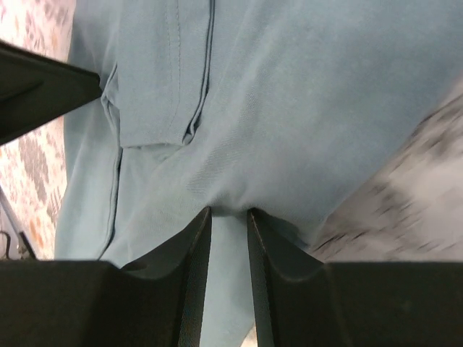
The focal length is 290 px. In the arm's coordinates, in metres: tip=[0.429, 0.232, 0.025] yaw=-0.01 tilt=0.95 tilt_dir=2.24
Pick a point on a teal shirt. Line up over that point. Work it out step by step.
Teal shirt: at (239, 105)
Spot straight below the gripper: (233, 211)
Gap right in the image ≈ 0.006 m
Gap up in the image ≈ 0.055 m
Image right, in the arm's axes = (cos(yaw), sin(yaw)) = (cos(-0.01), sin(-0.01)) = (1.000, -0.010)
Image up, in the arm's axes = (-sin(yaw), cos(yaw)) = (0.010, 1.000)
Move = gap right · image right + gap up · image up = 0.006 · (1.000, -0.010) + 0.055 · (0.010, 1.000) = (0.007, 0.055) m
Target = tip + move = (0.429, 0.232) + (0.007, 0.055) = (0.436, 0.287) m
Length of the move = √(0.007² + 0.055²) = 0.055 m
Lined up before moving (within 0.02 m)? 0.055 ≥ 0.02, so no
